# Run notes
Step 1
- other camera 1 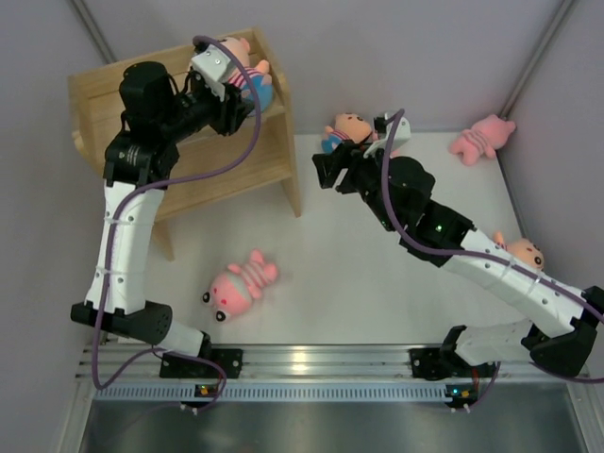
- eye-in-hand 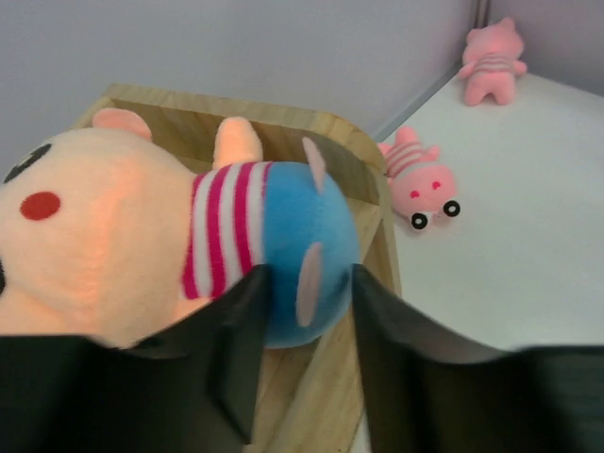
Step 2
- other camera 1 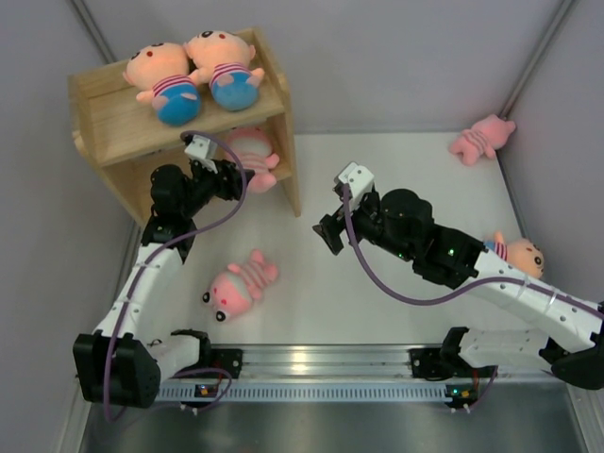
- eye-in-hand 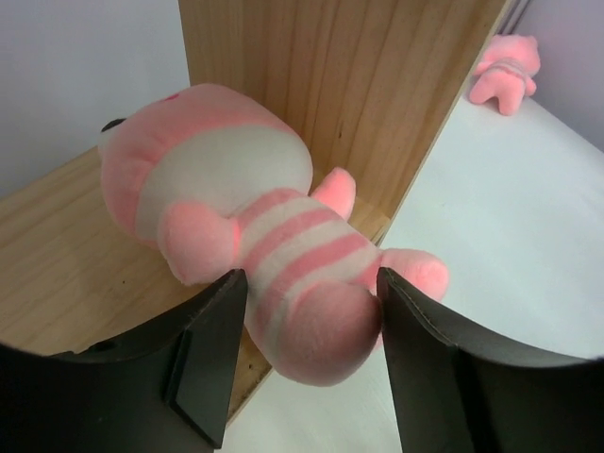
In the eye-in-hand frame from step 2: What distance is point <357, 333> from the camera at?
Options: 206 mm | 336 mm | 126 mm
126 mm
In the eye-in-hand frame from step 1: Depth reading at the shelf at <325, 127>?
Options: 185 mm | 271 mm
185 mm
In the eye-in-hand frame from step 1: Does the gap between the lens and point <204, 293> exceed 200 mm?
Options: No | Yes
No
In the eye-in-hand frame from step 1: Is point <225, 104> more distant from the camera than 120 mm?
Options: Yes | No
Yes
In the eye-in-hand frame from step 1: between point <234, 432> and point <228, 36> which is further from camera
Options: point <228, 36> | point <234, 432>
point <228, 36>
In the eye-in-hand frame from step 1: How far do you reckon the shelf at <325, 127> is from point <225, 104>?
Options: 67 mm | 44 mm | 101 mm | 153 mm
67 mm
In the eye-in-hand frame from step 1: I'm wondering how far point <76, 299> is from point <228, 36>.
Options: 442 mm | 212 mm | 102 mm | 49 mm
442 mm
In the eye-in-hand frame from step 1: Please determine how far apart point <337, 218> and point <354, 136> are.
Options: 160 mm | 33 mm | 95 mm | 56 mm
56 mm
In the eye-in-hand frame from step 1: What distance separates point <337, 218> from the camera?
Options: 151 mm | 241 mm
151 mm
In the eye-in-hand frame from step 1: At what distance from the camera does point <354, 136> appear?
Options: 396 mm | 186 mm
186 mm
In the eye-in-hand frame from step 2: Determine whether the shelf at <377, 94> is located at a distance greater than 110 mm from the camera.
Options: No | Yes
Yes
